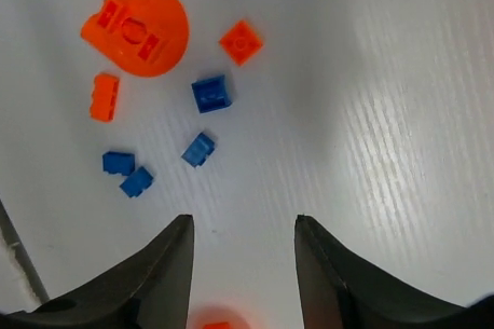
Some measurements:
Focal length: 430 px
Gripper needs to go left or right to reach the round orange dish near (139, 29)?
left
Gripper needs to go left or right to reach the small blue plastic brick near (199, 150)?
left
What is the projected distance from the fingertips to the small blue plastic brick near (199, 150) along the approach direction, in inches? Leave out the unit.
2.8
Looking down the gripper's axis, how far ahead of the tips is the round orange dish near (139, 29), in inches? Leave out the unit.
4.0
